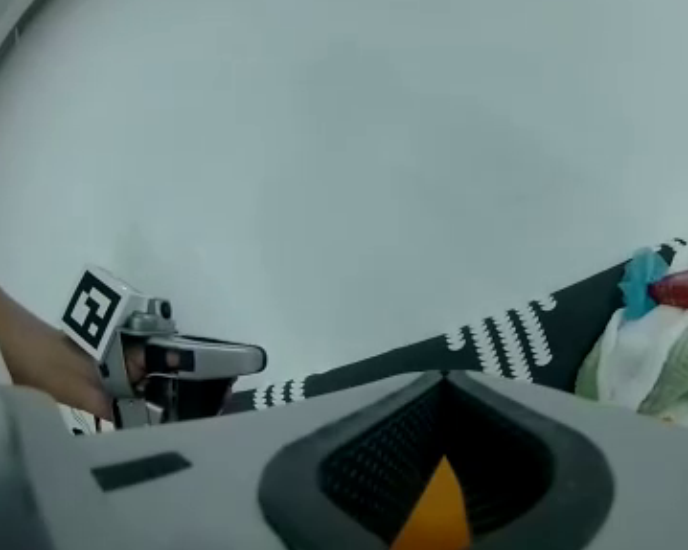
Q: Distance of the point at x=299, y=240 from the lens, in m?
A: 0.811 metres
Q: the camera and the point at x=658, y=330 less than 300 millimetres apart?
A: no
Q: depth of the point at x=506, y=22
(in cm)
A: 51.8 centimetres
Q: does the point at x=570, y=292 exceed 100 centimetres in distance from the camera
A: no
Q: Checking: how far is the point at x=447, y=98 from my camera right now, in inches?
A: 24.4 inches
